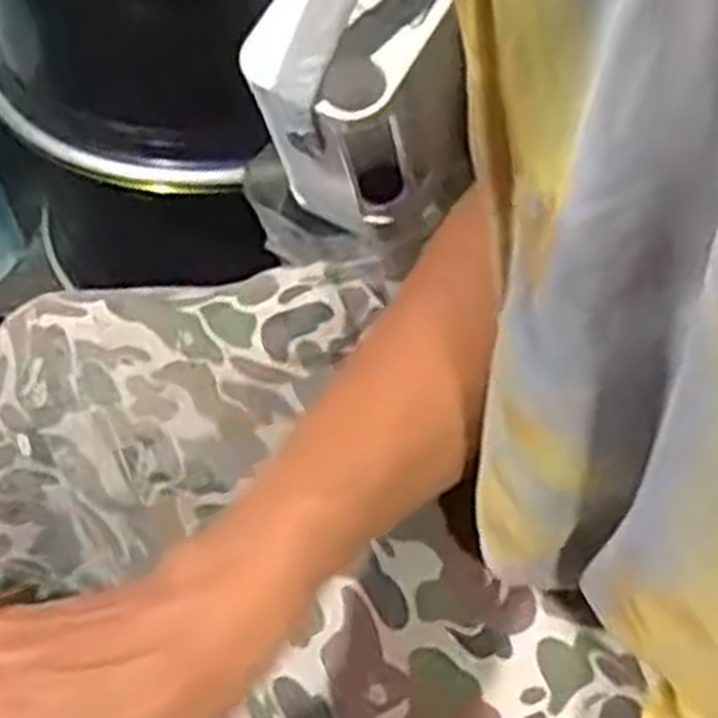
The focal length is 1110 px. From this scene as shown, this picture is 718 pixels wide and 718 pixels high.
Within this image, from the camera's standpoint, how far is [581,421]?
14.08 inches

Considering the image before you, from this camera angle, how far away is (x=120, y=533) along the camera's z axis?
22.20 inches

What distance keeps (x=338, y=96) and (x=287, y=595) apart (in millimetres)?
338

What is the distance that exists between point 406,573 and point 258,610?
11.7cm

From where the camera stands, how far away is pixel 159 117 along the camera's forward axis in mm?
850

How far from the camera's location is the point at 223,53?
0.780m

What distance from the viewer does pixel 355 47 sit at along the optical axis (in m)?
0.627

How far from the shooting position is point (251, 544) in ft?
1.311

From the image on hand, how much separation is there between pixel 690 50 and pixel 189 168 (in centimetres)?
67.1

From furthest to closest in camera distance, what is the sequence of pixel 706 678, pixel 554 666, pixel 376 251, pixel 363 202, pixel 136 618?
pixel 376 251 > pixel 363 202 > pixel 554 666 > pixel 136 618 > pixel 706 678

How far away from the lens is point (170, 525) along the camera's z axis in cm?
56.5

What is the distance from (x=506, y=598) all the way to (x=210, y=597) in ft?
0.480

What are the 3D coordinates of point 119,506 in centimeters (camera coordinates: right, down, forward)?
(-12.3, 7.5, 56.5)

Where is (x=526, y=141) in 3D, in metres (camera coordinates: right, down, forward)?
(0.047, -0.062, 0.315)

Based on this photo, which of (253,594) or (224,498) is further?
(224,498)

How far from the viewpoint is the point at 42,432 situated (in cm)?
57.2

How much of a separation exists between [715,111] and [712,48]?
1.6cm

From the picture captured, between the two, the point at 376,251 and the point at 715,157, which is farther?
the point at 376,251

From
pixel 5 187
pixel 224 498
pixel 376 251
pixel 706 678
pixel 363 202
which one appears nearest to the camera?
pixel 706 678

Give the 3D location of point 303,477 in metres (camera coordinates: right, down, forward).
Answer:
(-0.021, 0.044, 0.417)

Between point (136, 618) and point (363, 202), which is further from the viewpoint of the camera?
point (363, 202)

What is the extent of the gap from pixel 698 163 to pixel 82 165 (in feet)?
2.434

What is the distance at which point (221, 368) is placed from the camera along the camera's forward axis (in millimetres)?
566
